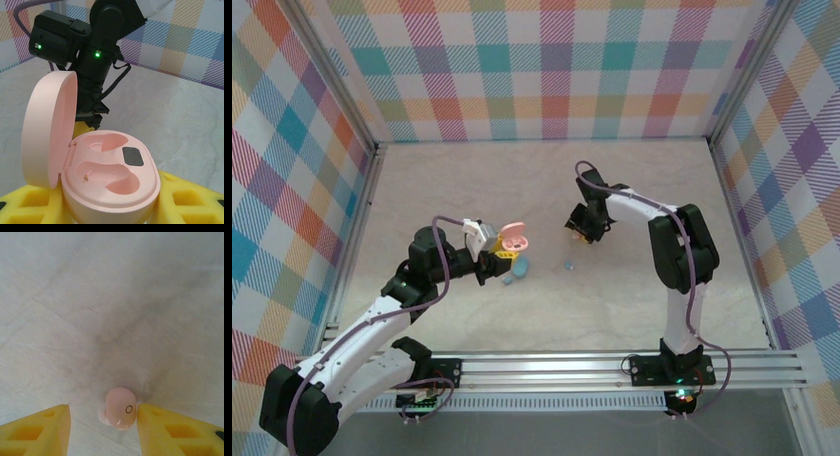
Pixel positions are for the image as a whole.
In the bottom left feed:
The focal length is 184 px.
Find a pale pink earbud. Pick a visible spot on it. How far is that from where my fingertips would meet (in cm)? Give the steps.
Where the fingertips would meet: pixel (103, 413), depth ≈ 9.3 cm
Pale pink earbud: pixel (121, 409), depth ≈ 9.3 cm
Ahead = object depth - fingertip depth = 9.3 - 9.3 = 0.0 cm
Right of the fingertips ≈ 0.9 cm
Down from the fingertips ≈ -0.2 cm
Distance = sqrt(ahead^2 + right^2 + down^2) = sqrt(0.0^2 + 0.9^2 + (-0.2)^2) = 0.9 cm
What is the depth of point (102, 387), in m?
0.104
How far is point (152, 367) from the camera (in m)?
0.087
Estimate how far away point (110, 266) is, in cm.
7.5
